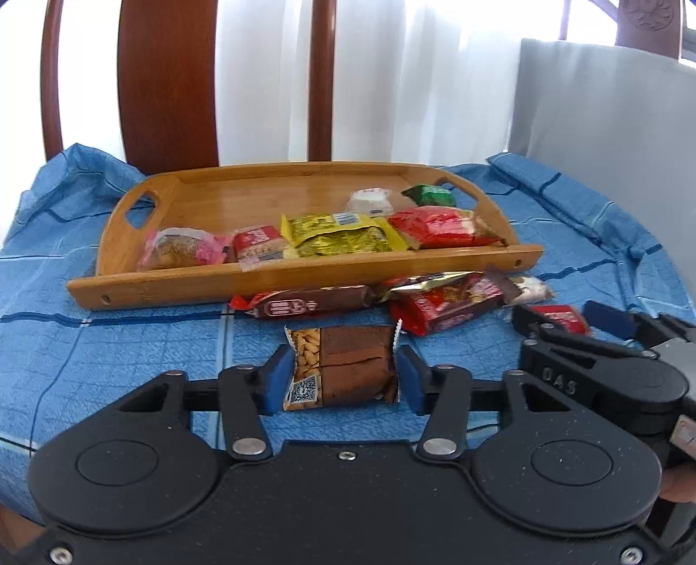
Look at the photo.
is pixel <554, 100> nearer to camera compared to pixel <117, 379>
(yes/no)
no
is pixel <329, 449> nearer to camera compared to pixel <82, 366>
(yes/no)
yes
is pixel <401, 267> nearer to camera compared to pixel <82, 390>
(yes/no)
no
